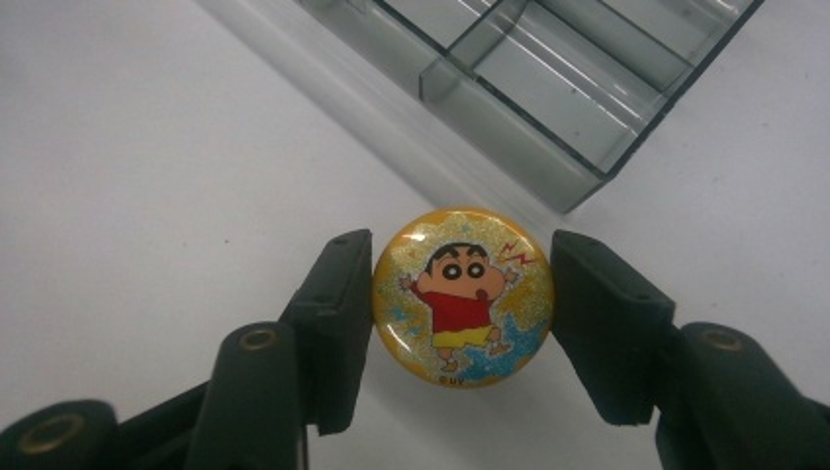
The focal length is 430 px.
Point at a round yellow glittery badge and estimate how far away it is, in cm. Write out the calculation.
Location: (462, 284)
Edges: (374, 298), (553, 298)
Span in pixels = 553 - 374 = 179 px
Actual span: about 3.6 cm
Distance from the camera = focal length * actual span / span in pixels = 430 * 3.6 / 179 = 8.6 cm
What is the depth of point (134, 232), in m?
0.144
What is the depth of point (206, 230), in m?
0.145
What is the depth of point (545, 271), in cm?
8.5
